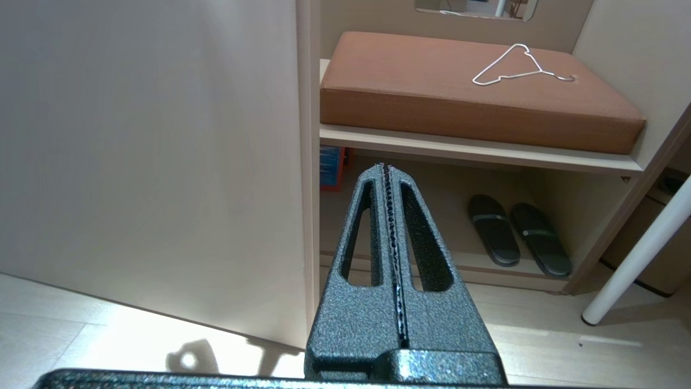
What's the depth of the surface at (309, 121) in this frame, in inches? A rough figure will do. 19 in
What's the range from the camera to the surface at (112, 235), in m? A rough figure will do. 0.73 m
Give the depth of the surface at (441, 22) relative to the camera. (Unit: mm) 1050 mm
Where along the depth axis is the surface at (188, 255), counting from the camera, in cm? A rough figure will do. 71 cm
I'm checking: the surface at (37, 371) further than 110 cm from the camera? No
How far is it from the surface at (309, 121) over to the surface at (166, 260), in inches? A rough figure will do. 19 in
